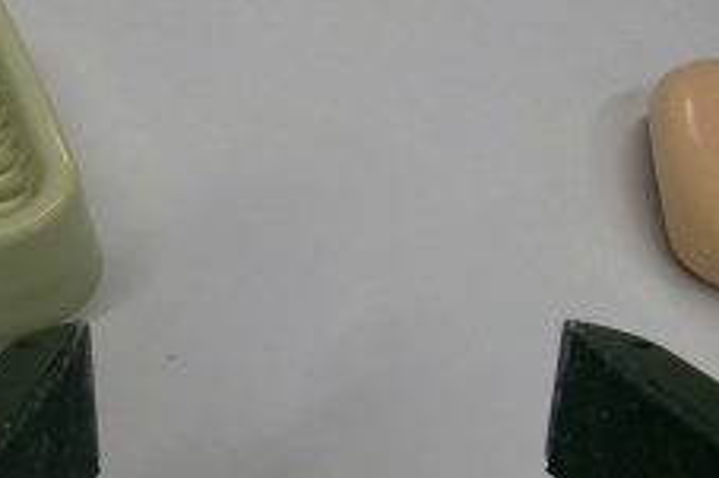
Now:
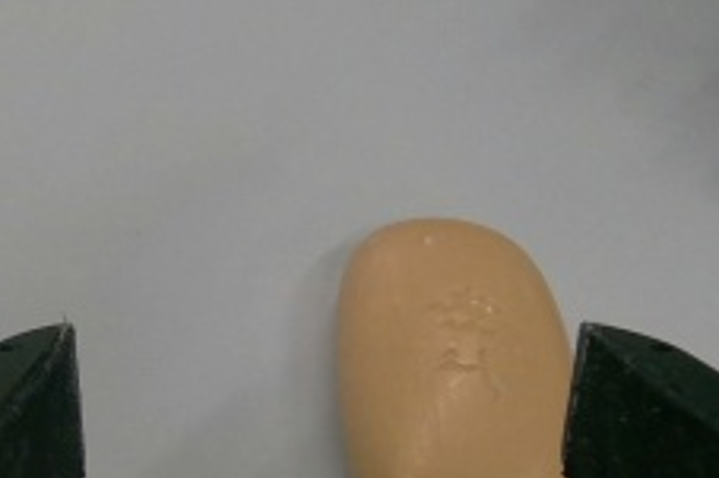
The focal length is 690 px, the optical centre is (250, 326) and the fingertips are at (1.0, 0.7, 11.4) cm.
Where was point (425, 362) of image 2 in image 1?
out of view
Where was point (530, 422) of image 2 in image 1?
out of view
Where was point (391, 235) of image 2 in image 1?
[699, 63]
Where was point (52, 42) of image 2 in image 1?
out of view
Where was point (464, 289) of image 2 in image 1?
out of view
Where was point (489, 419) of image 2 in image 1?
out of view
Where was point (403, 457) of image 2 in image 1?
out of view
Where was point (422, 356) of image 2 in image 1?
out of view
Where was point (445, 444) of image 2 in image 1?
out of view
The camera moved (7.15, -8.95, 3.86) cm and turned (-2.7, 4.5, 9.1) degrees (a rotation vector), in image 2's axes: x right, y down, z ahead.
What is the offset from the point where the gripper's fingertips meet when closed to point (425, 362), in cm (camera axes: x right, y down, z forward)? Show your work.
In image 1: out of view, so can't triangulate
Depth ≈ 15.8 cm
Right of the camera = (x - centre x) × depth / focal length = (425 - 250) × 15.8 / 690 = 4.0 cm
Down from the camera = (y - centre y) × depth / focal length = (362 - 326) × 15.8 / 690 = 0.8 cm
Offset = (right, down, depth) - fingertips = (4.0, 0.8, 15.8) - (1.0, 0.7, 11.4) = (3.0, 0.1, 4.4) cm
Would the fingertips close on that exact spot? no
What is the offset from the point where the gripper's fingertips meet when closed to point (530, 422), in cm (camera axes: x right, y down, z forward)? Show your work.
In image 1: out of view, so can't triangulate
Depth ≈ 15.1 cm
Right of the camera = (x - centre x) × depth / focal length = (530 - 250) × 15.1 / 690 = 6.1 cm
Down from the camera = (y - centre y) × depth / focal length = (422 - 326) × 15.1 / 690 = 2.1 cm
Offset = (right, down, depth) - fingertips = (6.1, 2.1, 15.1) - (1.0, 0.7, 11.4) = (5.1, 1.4, 3.7) cm
Would the fingertips close on that exact spot? no
